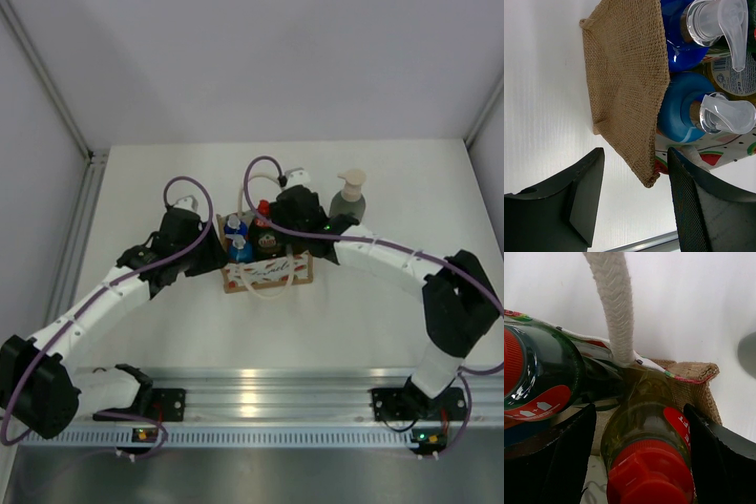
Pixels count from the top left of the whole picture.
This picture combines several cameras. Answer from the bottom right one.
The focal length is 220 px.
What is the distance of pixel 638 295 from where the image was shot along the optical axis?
26.5cm

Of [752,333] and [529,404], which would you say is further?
[752,333]

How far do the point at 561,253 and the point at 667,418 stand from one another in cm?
25.8

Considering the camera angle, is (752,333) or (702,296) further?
(702,296)

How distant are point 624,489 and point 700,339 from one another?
0.229 m

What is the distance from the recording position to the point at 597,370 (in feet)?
0.453

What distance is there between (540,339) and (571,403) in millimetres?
36

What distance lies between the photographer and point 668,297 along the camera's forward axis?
0.864ft

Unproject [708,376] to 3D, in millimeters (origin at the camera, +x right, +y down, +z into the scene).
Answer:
(41, -1, 110)

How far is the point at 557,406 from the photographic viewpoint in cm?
10.8

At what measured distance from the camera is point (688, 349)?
26.2 centimetres

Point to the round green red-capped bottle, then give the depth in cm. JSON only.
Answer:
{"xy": [519, 370], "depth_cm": 8.4}

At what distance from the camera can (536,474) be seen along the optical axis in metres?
0.066

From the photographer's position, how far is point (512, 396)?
85 mm

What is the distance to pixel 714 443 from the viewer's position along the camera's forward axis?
0.083 m

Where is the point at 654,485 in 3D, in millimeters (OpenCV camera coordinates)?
(7, 32, 63)

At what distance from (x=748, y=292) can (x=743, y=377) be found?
0.107 metres

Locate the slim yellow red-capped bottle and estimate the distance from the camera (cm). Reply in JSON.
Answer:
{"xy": [647, 464], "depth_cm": 7.2}

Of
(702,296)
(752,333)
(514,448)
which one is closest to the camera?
(514,448)
